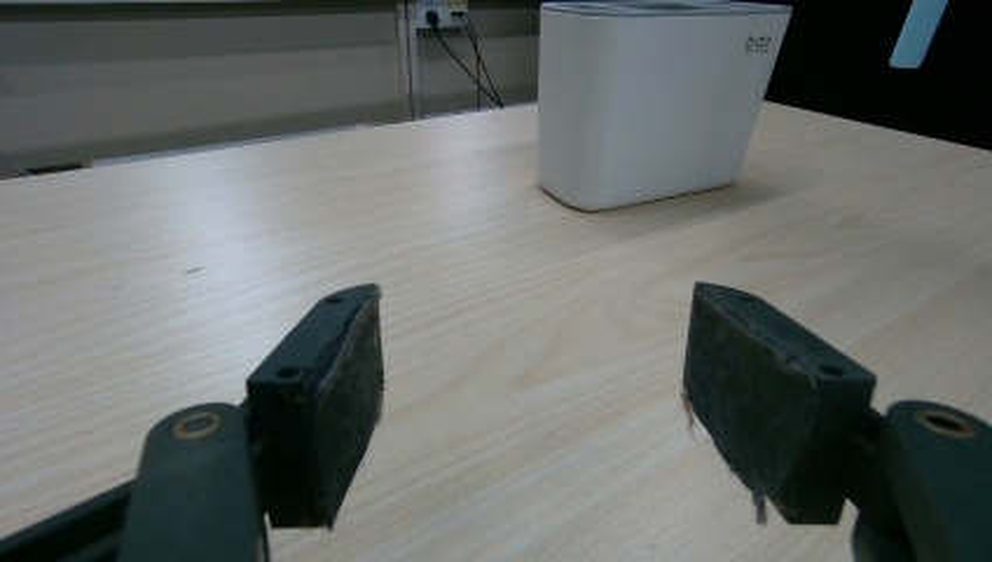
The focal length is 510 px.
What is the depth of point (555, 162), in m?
0.32
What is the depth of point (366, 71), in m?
1.49
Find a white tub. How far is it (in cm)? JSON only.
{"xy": [649, 106], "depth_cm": 28.7}
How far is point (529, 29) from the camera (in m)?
1.69
